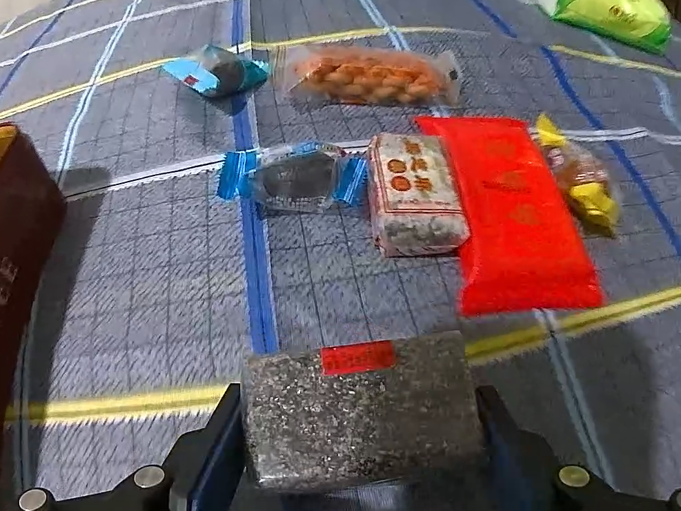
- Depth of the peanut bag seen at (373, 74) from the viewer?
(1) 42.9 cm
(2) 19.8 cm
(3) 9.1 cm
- 2
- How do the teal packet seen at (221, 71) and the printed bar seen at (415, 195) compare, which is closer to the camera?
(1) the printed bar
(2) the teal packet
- 1
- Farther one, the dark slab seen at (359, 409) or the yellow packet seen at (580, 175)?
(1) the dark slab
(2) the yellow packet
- 2
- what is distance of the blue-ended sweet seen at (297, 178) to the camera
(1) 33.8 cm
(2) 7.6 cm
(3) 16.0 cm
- 3
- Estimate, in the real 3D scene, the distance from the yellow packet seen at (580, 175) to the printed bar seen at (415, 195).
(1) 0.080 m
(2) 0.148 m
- 1
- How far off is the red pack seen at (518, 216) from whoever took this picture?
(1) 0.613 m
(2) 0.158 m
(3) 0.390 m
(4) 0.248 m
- 2
